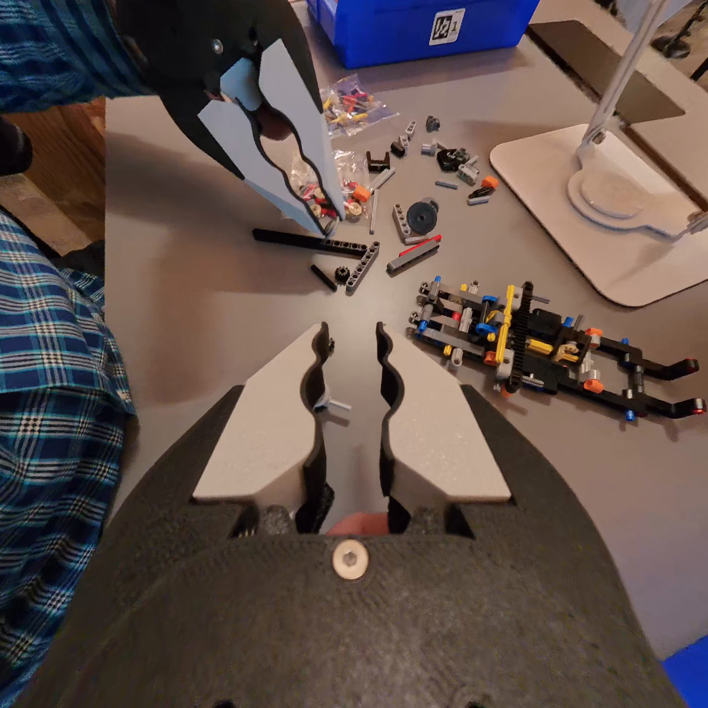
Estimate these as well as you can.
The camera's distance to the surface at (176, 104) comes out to 17.9 cm.
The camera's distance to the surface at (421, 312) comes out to 23.1 cm.
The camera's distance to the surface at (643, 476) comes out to 20.6 cm.
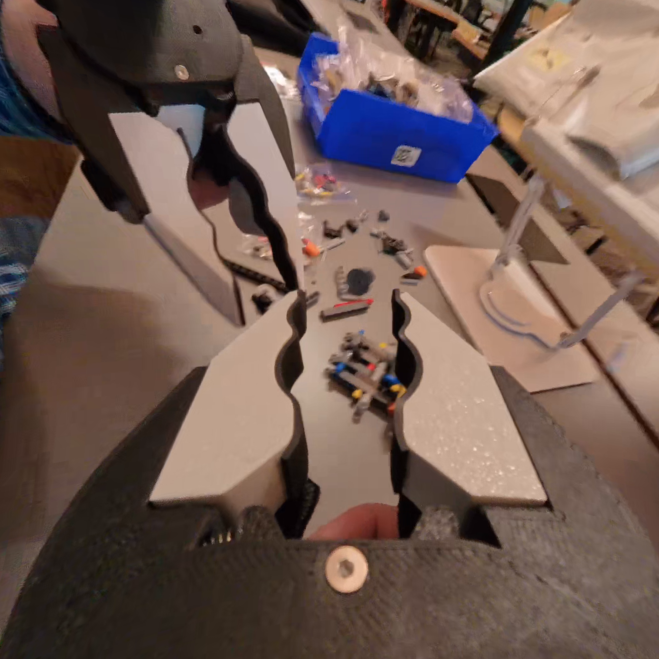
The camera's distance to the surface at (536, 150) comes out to 32.6 cm.
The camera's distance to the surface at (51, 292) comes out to 28.3 cm.
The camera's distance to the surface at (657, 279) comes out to 25.2 cm.
